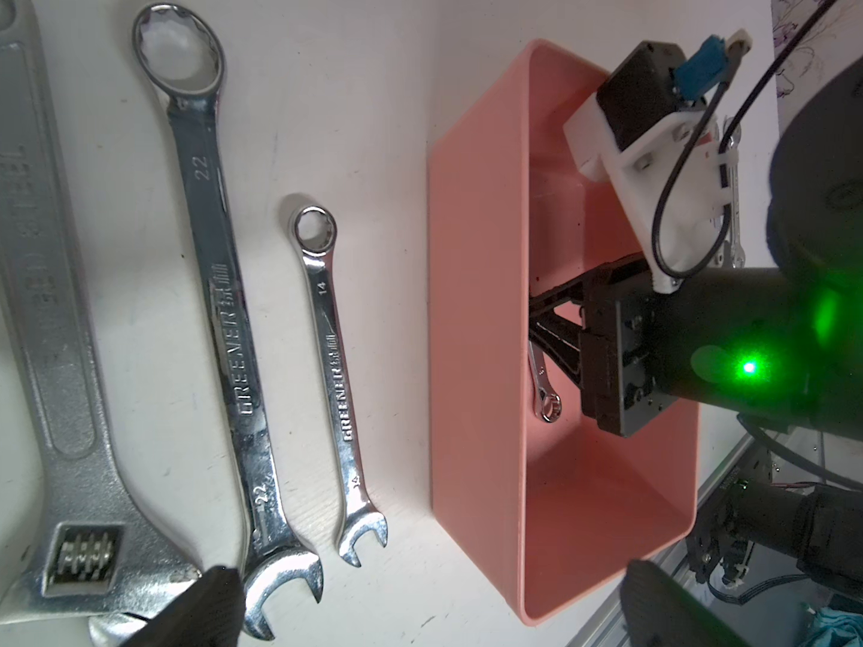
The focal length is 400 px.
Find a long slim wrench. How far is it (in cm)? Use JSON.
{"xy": [364, 519], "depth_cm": 21.9}
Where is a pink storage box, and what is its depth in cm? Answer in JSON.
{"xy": [559, 500], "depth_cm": 27.5}
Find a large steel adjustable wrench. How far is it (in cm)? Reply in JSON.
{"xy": [105, 564], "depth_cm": 15.4}
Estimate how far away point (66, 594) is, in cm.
14.6
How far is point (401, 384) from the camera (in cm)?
22.8
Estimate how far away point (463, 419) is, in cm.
20.8
